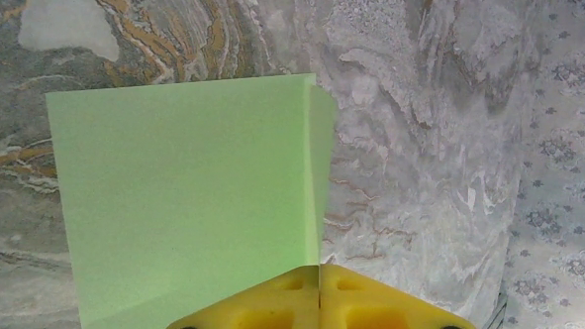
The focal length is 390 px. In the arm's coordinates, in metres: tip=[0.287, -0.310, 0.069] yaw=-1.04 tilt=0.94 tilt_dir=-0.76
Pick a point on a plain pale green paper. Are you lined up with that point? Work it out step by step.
Plain pale green paper: at (195, 182)
Where the gripper would land if lowered vertically: (198, 234)
Offset right in the image: about 0.000 m
Offset up in the image: about 0.016 m
Image right, in the arm's axes = (cos(yaw), sin(yaw)) = (cos(-1.04), sin(-1.04)) = (0.506, -0.862)
Image up, in the arm's axes = (-sin(yaw), cos(yaw)) = (0.862, 0.506)
Move = offset right * image right + offset up * image up = 0.000 * (0.506, -0.862) + 0.016 * (0.862, 0.506) = (0.014, 0.008) m
New position = tip + move = (0.287, -0.310) + (0.014, 0.008) = (0.301, -0.302) m
Distance to move = sqrt(0.014^2 + 0.008^2) = 0.016 m
Lined up (within 0.02 m)? 0.016 < 0.02, so yes
